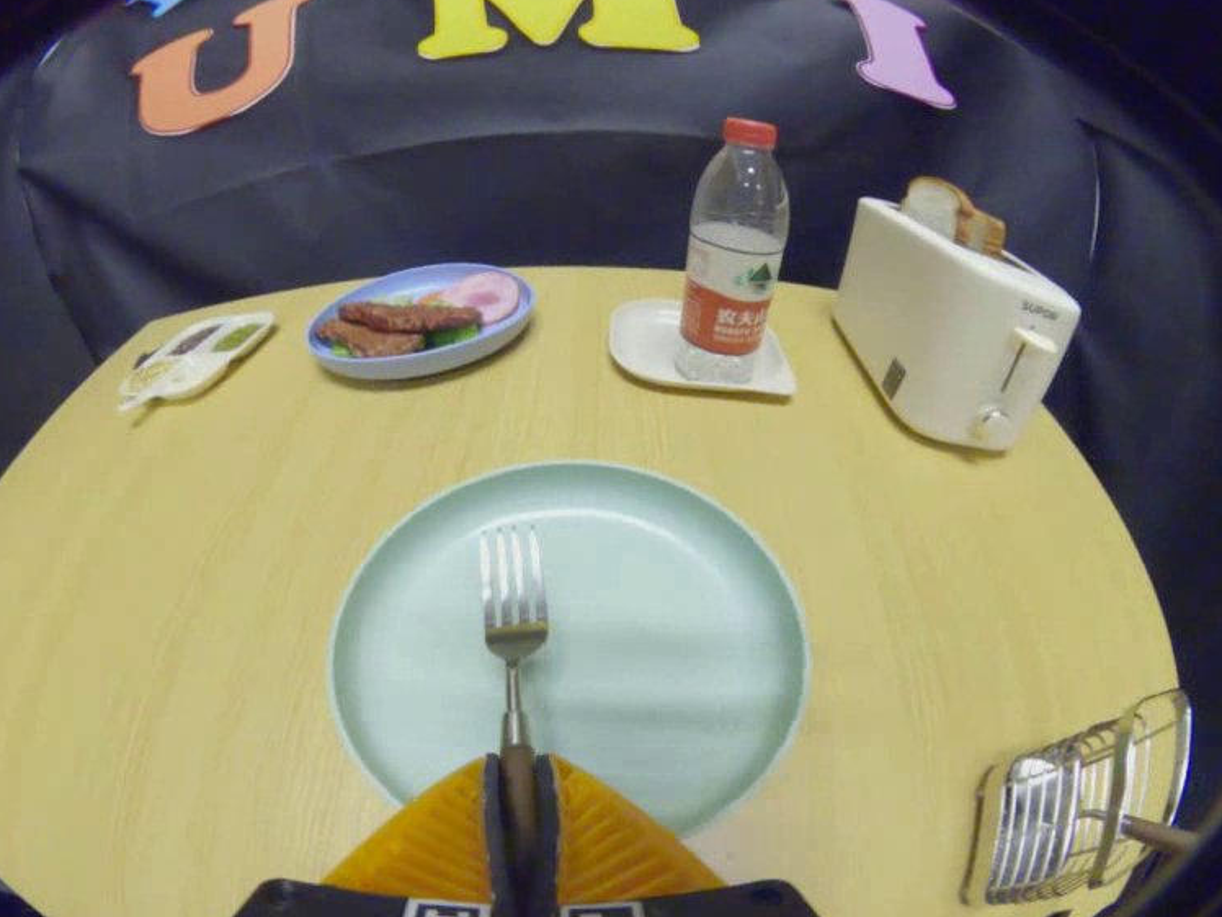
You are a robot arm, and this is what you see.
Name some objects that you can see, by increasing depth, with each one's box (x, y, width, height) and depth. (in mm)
- light green plate: [328, 463, 481, 371]; 223 mm
- plastic water bottle: [676, 118, 113, 266]; 248 mm
- brown sausage: [317, 320, 106, 38]; 386 mm
- brown sausage: [338, 302, 144, 33]; 395 mm
- blue oval plate: [306, 263, 228, 118]; 479 mm

